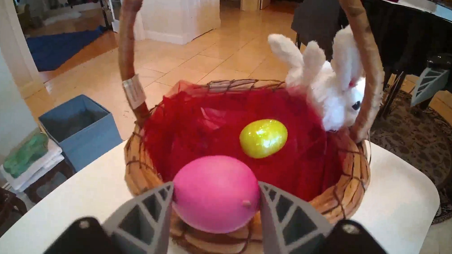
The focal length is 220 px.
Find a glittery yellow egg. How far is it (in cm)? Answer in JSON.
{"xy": [263, 133], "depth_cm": 19.1}
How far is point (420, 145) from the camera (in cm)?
140.3
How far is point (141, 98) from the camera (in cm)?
21.0
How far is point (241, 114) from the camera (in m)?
0.284
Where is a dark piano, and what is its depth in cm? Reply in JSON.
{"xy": [415, 23], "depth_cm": 69.6}
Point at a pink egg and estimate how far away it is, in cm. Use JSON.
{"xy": [216, 194], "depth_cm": 11.0}
